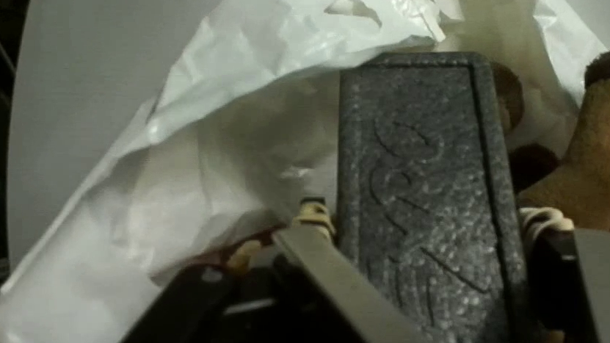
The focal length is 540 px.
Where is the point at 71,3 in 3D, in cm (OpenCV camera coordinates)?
(-16.9, -12.2, 39.0)

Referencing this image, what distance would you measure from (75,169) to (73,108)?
4.5 cm

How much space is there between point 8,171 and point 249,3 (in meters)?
0.359

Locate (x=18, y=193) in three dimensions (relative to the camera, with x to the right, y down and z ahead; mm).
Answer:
(-232, 18, 443)

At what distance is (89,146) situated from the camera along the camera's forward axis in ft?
1.301

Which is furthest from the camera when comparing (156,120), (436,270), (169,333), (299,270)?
(156,120)

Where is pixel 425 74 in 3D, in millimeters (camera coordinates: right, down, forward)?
(40, -32, 175)

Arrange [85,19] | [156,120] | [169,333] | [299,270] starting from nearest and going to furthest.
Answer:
[169,333]
[299,270]
[156,120]
[85,19]

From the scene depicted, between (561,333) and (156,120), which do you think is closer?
(561,333)

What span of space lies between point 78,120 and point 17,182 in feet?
0.297

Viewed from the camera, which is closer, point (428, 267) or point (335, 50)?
point (428, 267)

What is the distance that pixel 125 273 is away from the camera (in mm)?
178

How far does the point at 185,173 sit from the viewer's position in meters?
0.180

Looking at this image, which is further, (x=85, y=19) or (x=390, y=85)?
(x=85, y=19)

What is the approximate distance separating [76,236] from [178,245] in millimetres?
32

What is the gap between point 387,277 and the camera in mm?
138

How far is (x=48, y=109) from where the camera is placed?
0.414 meters

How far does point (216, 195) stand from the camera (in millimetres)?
184

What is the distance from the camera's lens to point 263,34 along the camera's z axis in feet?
0.554

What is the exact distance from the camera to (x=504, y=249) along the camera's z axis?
0.462 feet

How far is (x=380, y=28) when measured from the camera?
0.177 metres

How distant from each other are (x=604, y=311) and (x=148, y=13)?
0.330m
